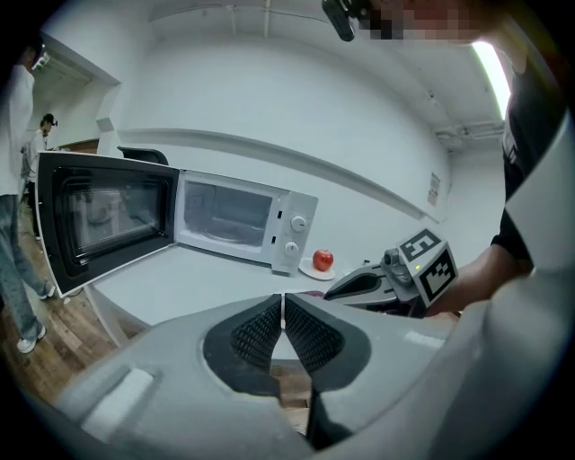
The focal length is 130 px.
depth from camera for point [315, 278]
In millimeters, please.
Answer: 438 millimeters.
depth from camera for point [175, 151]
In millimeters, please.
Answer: 1183 millimeters.
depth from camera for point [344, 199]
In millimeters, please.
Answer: 1600 millimeters.
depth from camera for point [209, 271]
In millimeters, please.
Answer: 334 millimeters.
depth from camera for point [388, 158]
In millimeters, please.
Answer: 1448 millimeters.
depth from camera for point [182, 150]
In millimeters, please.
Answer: 1198 millimeters.
